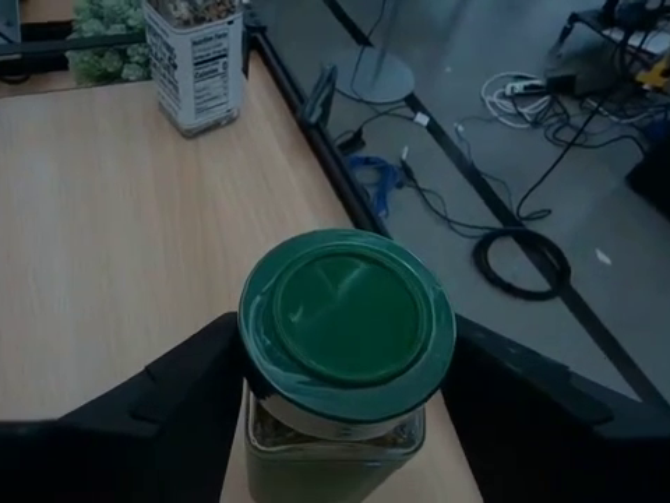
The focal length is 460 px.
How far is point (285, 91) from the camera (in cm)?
52.2
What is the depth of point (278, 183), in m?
0.280
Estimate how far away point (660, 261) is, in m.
1.561
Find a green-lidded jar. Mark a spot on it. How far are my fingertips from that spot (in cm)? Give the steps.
Where the fingertips would meet: at (340, 330), depth ≈ 10.9 cm
Green-lidded jar: at (346, 320), depth ≈ 8.8 cm
Ahead = object depth − fingertip depth = 8.8 − 10.9 = -2.1 cm
Right of the fingertips ≈ -0.1 cm
Down from the fingertips ≈ -0.5 cm
Straight-line distance = √(ahead² + right² + down²) = √((-2.1)² + (-0.1)² + (-0.5)²) = 2.2 cm
